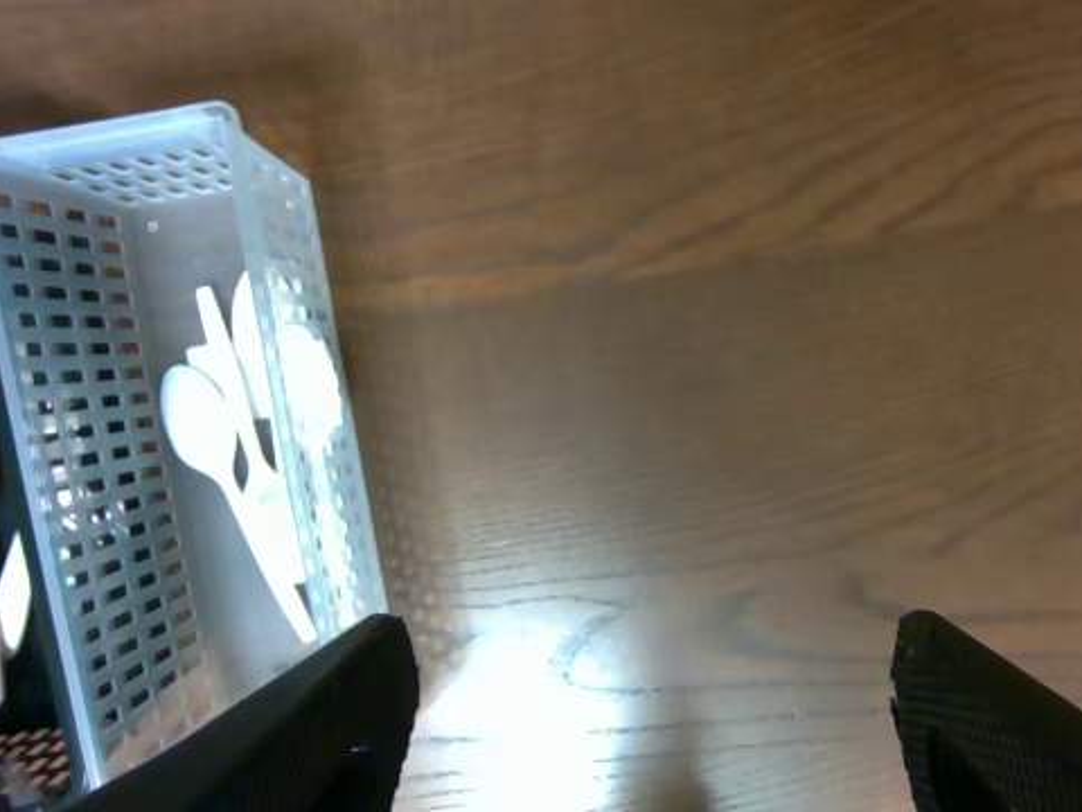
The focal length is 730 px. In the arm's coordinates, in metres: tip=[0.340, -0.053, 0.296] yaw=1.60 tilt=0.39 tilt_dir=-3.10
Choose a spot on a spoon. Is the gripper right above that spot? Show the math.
Spoon: at (192, 404)
Going straight down, the gripper lands at: (646, 446)
Gap right in the image ≈ -0.246 m
Gap up in the image ≈ 0.022 m
Image right, in the arm's axes = (cos(yaw), sin(yaw)) = (cos(1.60), sin(1.60)) = (-0.029, 1.000)
Image up, in the arm's axes = (-sin(yaw), cos(yaw)) = (-1.000, -0.029)
Move = gap right × image right + gap up × image up = -0.246 × (-0.029, 1.000) + 0.022 × (-1.000, -0.029) = (-0.015, -0.247) m
Goal = tip + move = (0.340, -0.053) + (-0.015, -0.247) = (0.325, -0.300) m
Distance to move = √((-0.015)² + (-0.247)²) = 0.247 m
Lined up (within 0.02 m)? 0.247 ≥ 0.02, so no
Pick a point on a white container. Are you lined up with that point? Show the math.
White container: at (134, 206)
Going straight down, the gripper lands at: (646, 446)
Gap right in the image ≈ -0.274 m
Gap up in the image ≈ 0.128 m
Image right, in the arm's axes = (cos(yaw), sin(yaw)) = (cos(1.60), sin(1.60)) = (-0.029, 1.000)
Image up, in the arm's axes = (-sin(yaw), cos(yaw)) = (-1.000, -0.029)
Move = gap right × image right + gap up × image up = -0.274 × (-0.029, 1.000) + 0.128 × (-1.000, -0.029) = (-0.120, -0.278) m
Goal = tip + move = (0.340, -0.053) + (-0.120, -0.278) = (0.220, -0.331) m
Distance to move = √((-0.120)² + (-0.278)²) = 0.303 m
Lined up (within 0.02 m)? 0.303 ≥ 0.02, so no
